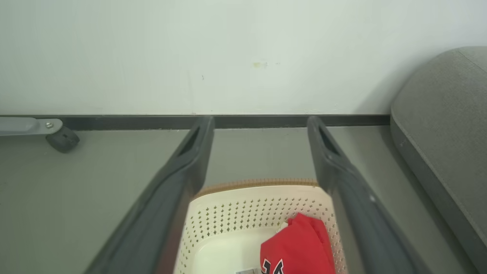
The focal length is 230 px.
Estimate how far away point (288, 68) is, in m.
0.538
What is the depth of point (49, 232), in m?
0.391
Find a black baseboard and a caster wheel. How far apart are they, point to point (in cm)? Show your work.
Black baseboard: pixel (267, 121), depth ≈ 63.9 cm
Caster wheel: pixel (63, 140), depth ≈ 48.0 cm
Gap across the image ≈ 44.8 cm
Depth gap = 63.9 - 48.0 = 15.9 cm
Straight-line distance = √(gap across the image² + depth gap²) = √(44.8² + 15.9²) = 47.5 cm
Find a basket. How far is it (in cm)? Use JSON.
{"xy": [236, 214], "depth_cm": 41.0}
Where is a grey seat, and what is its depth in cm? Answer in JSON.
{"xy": [479, 108], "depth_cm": 41.5}
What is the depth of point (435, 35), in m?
0.538
